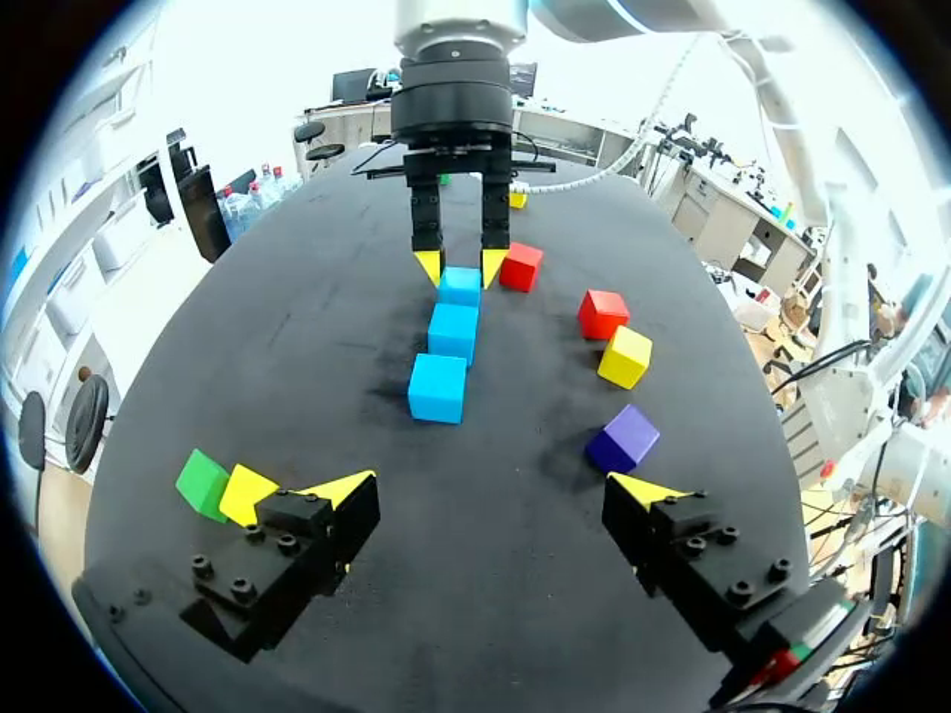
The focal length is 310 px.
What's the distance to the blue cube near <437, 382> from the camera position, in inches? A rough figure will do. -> Looks like 7 inches.
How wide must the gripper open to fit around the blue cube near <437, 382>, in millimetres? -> Just about 31 millimetres.
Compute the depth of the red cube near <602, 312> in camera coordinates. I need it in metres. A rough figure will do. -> 0.23 metres, roughly.
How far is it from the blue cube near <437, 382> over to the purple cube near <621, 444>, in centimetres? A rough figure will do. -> I'd say 11 centimetres.
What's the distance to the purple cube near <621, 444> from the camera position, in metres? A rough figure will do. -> It's 0.16 metres away.
